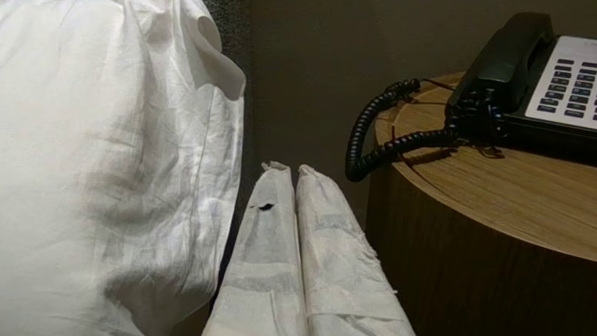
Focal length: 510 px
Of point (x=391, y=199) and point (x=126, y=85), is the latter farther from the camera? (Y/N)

N.

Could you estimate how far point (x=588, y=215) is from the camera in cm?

39.9 centimeters.

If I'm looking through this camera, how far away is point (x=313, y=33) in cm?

74.1 centimeters.

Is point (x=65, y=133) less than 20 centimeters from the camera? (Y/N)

N.

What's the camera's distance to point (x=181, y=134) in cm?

44.0 centimeters.

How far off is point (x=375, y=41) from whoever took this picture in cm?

74.9 centimeters.

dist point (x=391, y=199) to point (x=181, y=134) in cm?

19.2 centimeters.

